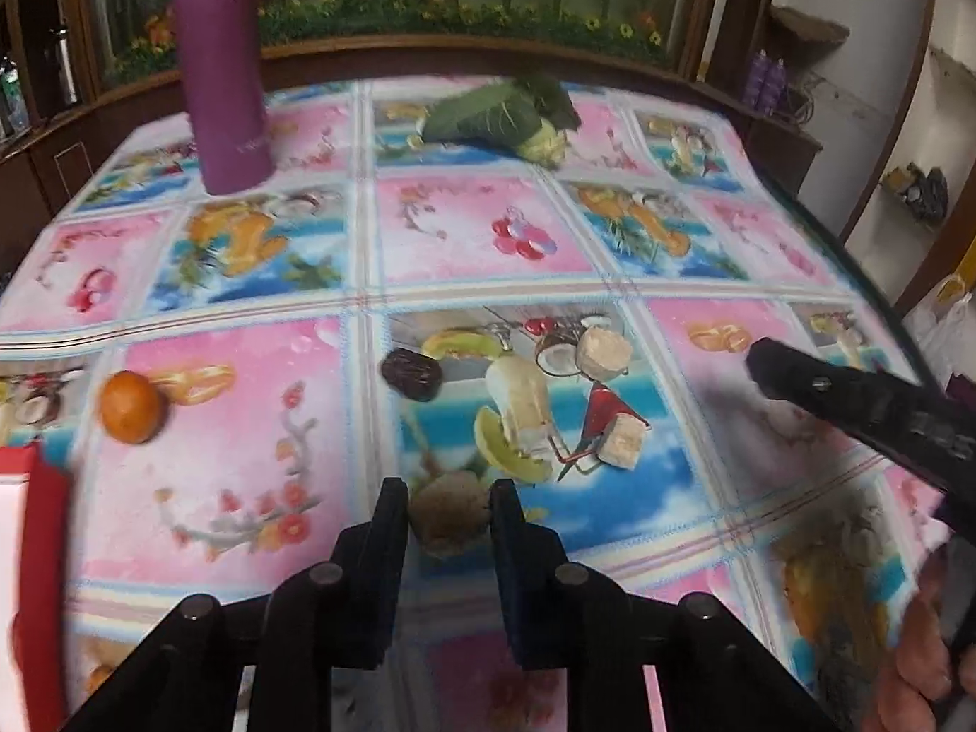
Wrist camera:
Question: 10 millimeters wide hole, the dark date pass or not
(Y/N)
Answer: N

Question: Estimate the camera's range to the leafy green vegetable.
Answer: 312 millimeters from the camera.

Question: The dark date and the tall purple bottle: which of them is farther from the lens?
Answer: Probably the tall purple bottle.

